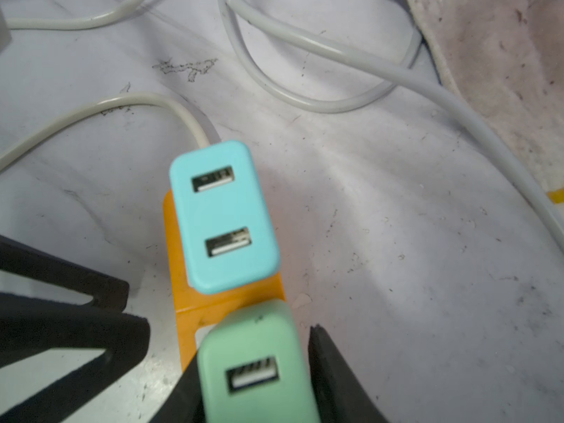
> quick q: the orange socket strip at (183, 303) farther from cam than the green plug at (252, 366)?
Yes
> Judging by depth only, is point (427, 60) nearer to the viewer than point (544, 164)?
No
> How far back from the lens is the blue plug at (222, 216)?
6.6 cm
